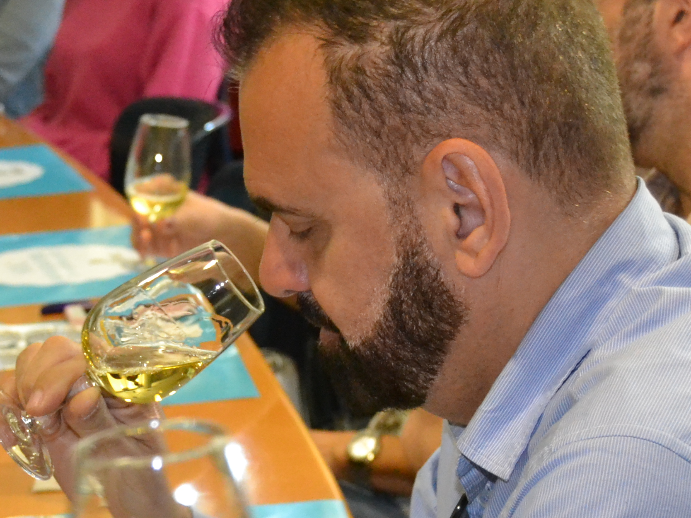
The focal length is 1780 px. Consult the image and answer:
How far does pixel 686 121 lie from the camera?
2.53 meters

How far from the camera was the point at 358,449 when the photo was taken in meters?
3.00

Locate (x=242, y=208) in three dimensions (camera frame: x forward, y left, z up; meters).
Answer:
(4.02, 0.23, 0.11)

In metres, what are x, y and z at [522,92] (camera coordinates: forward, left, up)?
(1.41, -0.14, 0.13)

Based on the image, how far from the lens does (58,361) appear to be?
1.70 m

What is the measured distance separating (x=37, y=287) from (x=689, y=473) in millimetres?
1877

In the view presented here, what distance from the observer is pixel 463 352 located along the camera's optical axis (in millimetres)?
1451

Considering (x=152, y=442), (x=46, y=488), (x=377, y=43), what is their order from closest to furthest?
(x=152, y=442) → (x=377, y=43) → (x=46, y=488)

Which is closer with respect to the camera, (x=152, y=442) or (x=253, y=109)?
(x=152, y=442)

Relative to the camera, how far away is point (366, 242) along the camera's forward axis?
144 cm

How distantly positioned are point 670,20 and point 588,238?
1.15 metres

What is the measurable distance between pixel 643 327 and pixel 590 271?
8 centimetres

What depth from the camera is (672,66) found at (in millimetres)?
2510

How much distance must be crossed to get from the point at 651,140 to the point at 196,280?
995 mm

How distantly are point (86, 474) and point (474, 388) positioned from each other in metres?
0.65

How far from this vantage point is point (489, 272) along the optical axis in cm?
140

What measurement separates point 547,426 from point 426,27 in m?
0.32

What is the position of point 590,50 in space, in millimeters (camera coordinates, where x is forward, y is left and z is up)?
(1452, -196, 166)

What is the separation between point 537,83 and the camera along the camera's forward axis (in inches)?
55.5

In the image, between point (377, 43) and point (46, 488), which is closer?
point (377, 43)

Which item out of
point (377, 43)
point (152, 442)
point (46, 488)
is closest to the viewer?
point (152, 442)

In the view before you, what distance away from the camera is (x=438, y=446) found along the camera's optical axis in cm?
242

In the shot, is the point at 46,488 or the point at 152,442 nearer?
the point at 152,442
